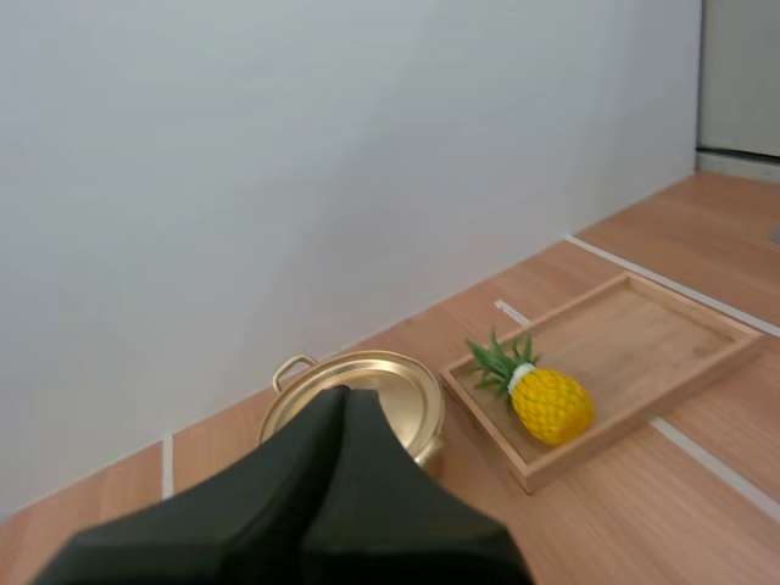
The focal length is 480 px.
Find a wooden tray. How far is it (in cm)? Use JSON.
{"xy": [640, 344], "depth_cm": 48.3}
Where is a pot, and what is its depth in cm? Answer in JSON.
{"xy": [407, 386], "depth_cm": 44.1}
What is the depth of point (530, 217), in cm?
66.6
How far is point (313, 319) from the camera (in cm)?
60.0
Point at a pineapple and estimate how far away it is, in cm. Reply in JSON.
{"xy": [553, 407], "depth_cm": 38.3}
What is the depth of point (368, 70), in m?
0.496
